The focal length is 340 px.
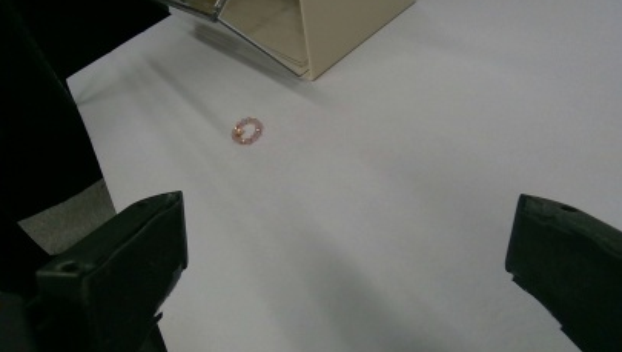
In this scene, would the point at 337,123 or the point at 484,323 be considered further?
the point at 337,123

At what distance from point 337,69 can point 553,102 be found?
15.1cm

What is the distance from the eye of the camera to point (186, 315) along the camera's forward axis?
176 mm

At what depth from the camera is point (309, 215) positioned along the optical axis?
0.626ft

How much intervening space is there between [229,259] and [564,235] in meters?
0.161

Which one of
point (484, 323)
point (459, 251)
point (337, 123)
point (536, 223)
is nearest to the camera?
point (536, 223)

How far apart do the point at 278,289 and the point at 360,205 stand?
6.2cm

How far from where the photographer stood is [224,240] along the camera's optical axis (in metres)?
0.200

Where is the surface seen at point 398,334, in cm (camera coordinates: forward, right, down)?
(13.7, 3.6, 6.5)

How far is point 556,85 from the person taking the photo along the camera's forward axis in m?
0.191

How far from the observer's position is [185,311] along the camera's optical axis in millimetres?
178

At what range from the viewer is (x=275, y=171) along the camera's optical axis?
0.222 meters

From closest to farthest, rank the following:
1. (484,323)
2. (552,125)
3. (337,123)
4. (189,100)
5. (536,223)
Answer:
(536,223)
(484,323)
(552,125)
(337,123)
(189,100)

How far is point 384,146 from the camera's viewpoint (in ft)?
0.672

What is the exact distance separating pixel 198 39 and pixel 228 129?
209 millimetres

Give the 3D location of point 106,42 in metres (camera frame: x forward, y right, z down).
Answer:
(0.827, -0.509, -0.333)

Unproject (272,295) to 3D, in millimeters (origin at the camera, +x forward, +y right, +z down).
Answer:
(167, -19, 60)

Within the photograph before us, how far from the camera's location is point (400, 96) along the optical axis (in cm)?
22.9

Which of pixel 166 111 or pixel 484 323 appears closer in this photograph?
pixel 484 323

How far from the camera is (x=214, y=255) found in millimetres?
195

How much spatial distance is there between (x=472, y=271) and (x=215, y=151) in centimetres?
19.3

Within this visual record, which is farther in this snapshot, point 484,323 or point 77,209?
point 77,209

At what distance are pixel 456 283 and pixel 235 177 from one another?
0.152m
